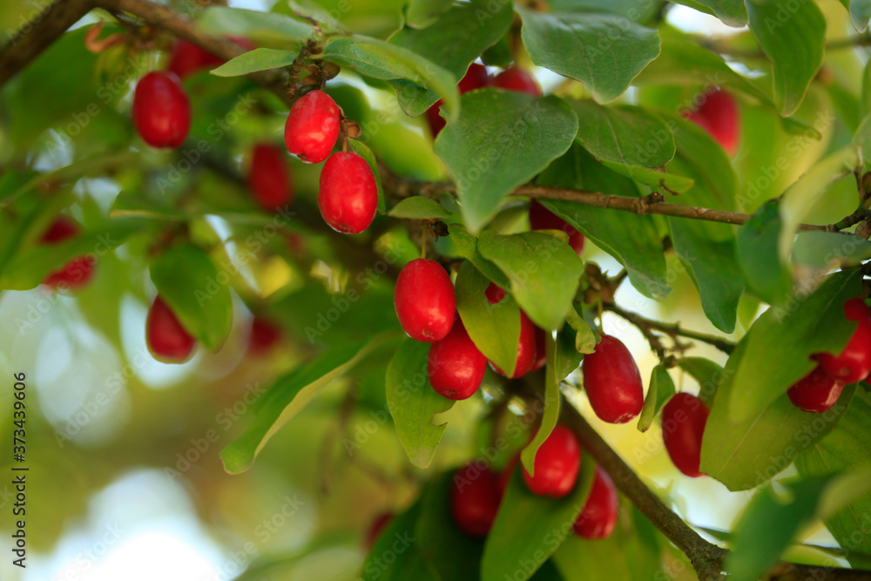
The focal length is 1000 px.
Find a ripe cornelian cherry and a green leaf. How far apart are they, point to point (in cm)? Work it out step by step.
Ripe cornelian cherry: pixel (613, 381), depth ≈ 19.4 cm
Green leaf: pixel (295, 397), depth ≈ 19.9 cm
Gap in the image plane ≈ 6.2 cm
Depth gap = 19.9 - 19.4 = 0.5 cm
Straight-line distance = √(gap in the image plane² + depth gap²) = √(6.2² + 0.5²) = 6.2 cm
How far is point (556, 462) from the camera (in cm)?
22.2
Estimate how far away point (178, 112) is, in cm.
24.5
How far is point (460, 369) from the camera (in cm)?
18.7
